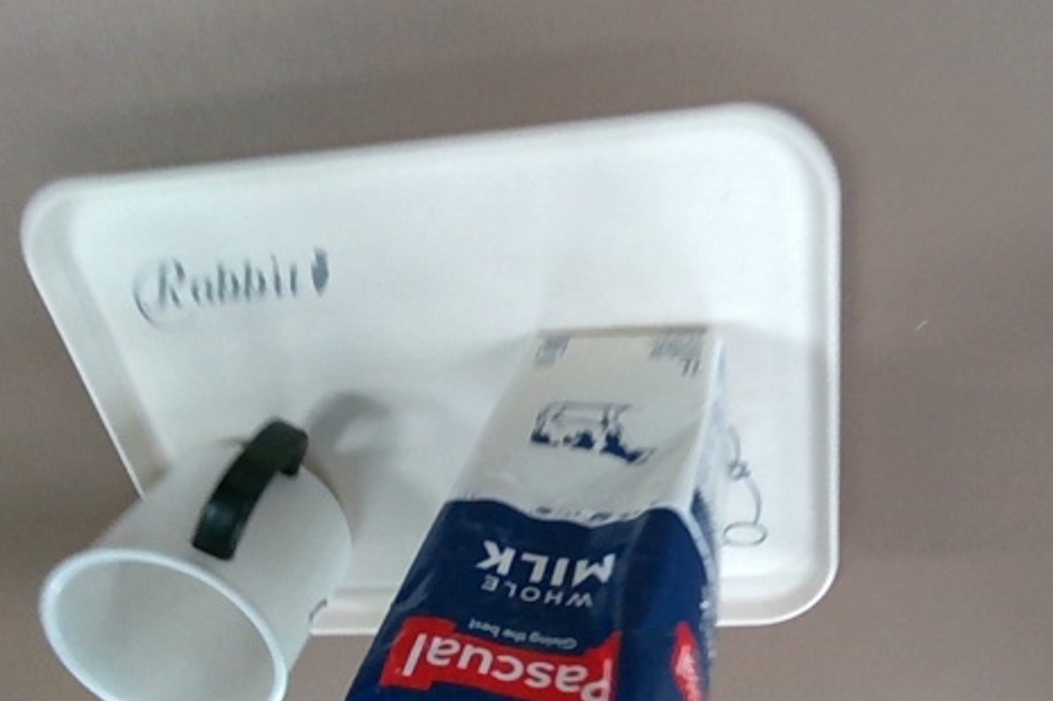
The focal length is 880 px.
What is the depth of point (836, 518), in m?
0.367
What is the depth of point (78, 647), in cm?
34.2
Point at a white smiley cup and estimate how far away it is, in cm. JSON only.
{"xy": [180, 618], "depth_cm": 37.6}
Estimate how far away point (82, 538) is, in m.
0.430
